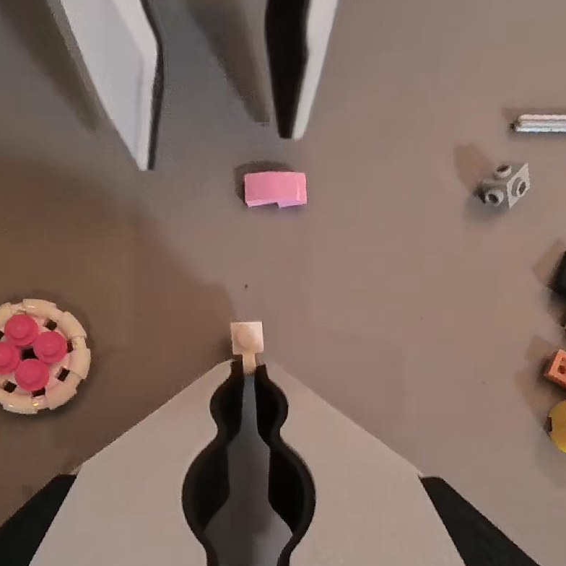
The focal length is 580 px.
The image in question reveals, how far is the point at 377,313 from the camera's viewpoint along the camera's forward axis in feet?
0.547

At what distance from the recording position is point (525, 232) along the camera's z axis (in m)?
0.183

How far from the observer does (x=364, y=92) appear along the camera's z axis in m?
0.190

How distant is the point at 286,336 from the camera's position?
16.0cm

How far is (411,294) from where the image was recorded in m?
0.170

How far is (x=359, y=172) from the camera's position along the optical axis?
181 mm

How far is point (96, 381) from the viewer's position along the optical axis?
0.147 m

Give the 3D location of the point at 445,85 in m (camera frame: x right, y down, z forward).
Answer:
(0.048, -0.055, 0.196)

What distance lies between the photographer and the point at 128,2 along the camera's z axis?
0.420 feet

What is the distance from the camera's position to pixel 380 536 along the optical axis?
0.079 meters
